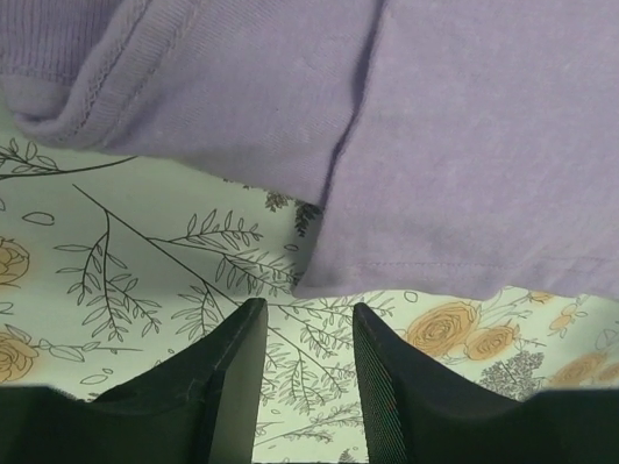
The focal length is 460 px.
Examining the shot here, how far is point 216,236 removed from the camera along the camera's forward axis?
137 millimetres

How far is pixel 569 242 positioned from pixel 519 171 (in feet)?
0.157

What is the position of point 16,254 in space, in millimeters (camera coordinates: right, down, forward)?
(-78, 6, 120)

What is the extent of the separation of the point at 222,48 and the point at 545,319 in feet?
0.691

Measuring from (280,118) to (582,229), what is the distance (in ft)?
0.419

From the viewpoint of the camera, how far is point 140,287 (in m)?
0.140

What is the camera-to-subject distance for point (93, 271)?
0.131 metres

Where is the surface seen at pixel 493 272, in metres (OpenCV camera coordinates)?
(0.068, 0.015, 0.168)

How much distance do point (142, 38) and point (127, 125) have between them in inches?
0.72

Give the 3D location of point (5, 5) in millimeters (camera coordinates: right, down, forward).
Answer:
(-55, -41, 84)

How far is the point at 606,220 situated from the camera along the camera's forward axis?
17.3 centimetres

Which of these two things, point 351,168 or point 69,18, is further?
point 351,168

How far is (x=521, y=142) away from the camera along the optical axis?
0.141 metres

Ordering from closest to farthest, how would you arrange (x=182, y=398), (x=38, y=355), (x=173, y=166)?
(x=182, y=398) < (x=173, y=166) < (x=38, y=355)

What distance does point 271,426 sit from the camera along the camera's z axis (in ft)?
0.708

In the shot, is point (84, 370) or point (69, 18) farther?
point (84, 370)

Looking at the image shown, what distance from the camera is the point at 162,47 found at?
85 millimetres

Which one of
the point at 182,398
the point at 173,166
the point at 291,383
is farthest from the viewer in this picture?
the point at 291,383

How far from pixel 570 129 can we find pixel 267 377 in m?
0.145

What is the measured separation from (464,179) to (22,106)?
0.117 metres

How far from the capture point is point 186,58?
93mm

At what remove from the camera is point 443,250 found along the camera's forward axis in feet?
0.518
